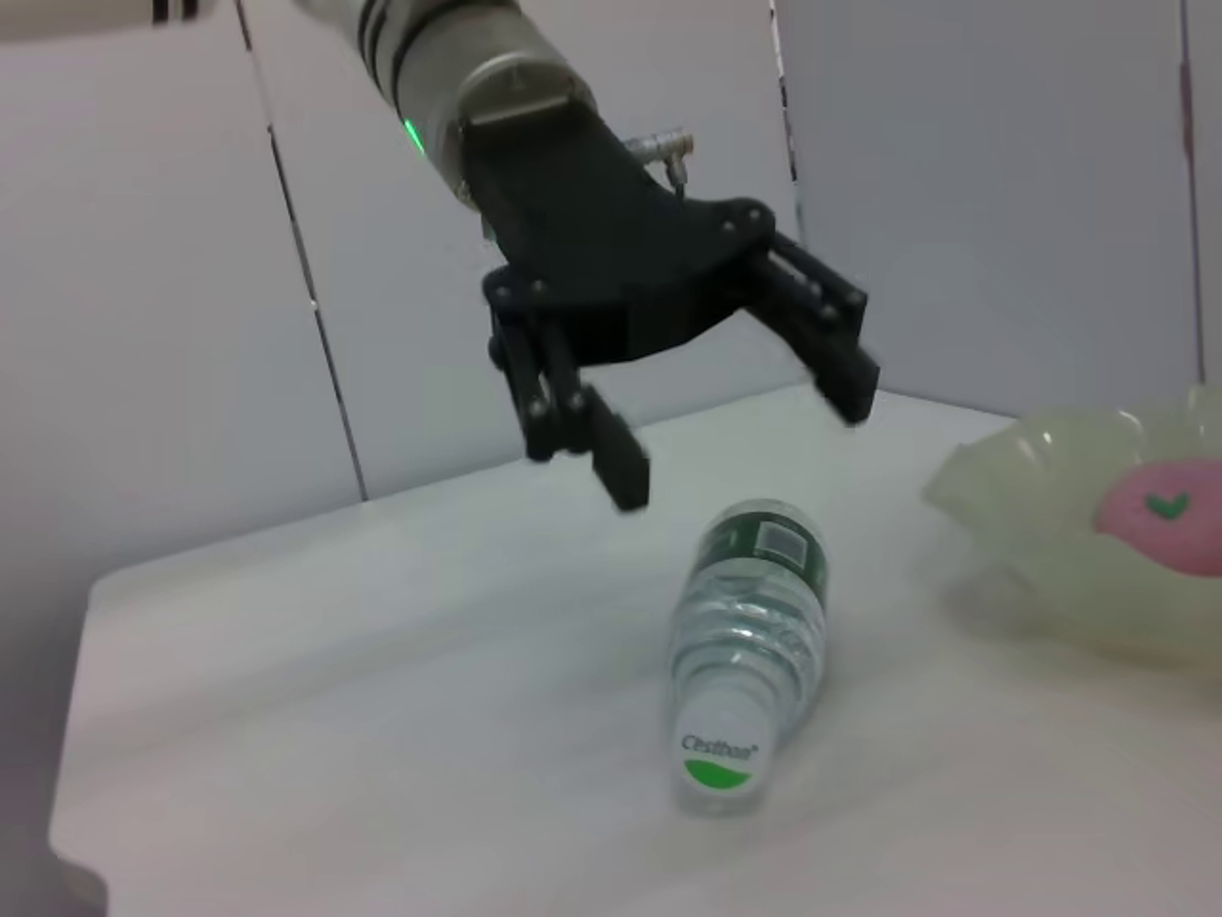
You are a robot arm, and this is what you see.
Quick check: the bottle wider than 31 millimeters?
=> yes
